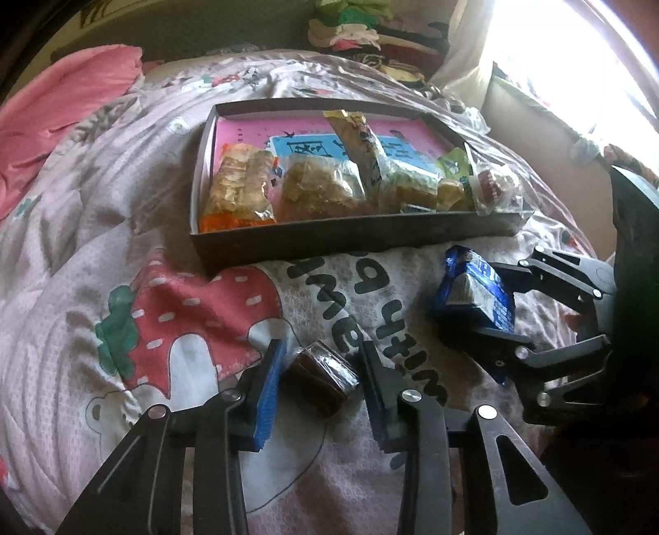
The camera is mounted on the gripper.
Q: depth of the spot at pixel (x=412, y=177)
(1) 3.6 centimeters
(2) 1.8 centimeters
(3) 7.2 centimeters
(4) 14.6 centimeters
A: (4) 14.6 centimeters
Q: I need to know: is the spot at pixel (x=321, y=322) over 9 centimeters from the camera?
(1) No
(2) Yes
A: (2) Yes
Q: Which is further into the scene, the spot at pixel (x=396, y=164) or the spot at pixel (x=254, y=427)?
(1) the spot at pixel (x=254, y=427)
(2) the spot at pixel (x=396, y=164)
A: (2) the spot at pixel (x=396, y=164)
Q: Could you estimate how far the spot at pixel (x=520, y=290) is from the camera?
(1) 13.9 centimeters
(2) 8.2 centimeters
A: (1) 13.9 centimeters
